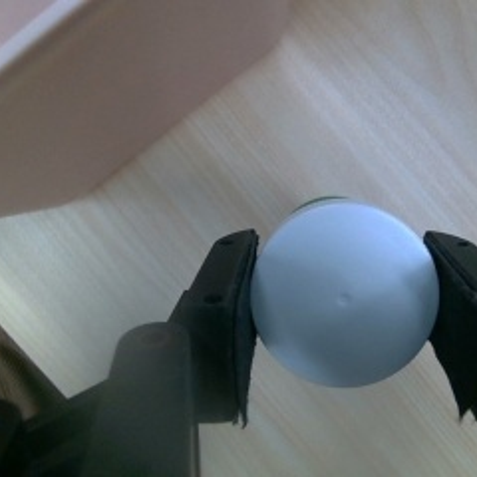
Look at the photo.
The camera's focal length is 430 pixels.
I want to know how far the white bulb at (344, 275) is from the camera. I need it in centimeters.
Answer: Estimated at 9 cm.
Planning a pinch grasp on the white bulb at (344, 275): how wide is it? I need it in centimeters.
Answer: roughly 4 cm
